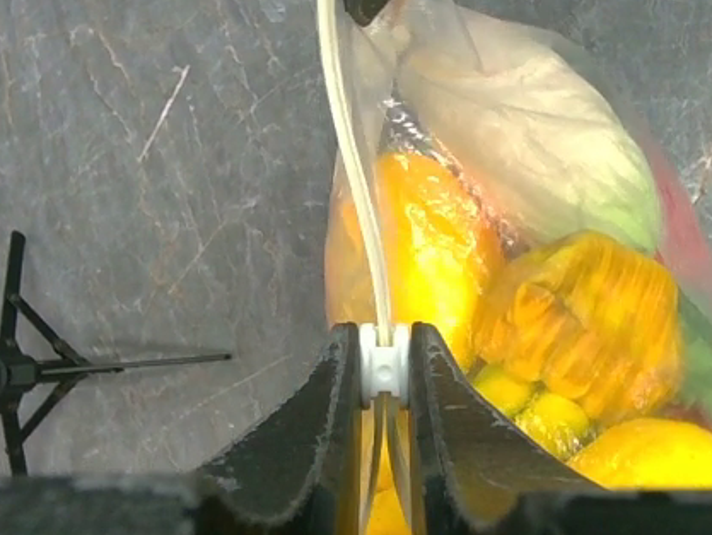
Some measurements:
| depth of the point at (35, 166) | 51.5cm. |
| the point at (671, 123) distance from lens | 35.3cm. |
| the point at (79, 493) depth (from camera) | 3.5cm. |
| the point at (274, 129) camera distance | 44.2cm. |
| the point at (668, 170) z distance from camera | 35.3cm. |
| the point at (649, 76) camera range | 35.8cm. |
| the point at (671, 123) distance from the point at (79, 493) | 36.9cm. |
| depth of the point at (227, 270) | 44.9cm. |
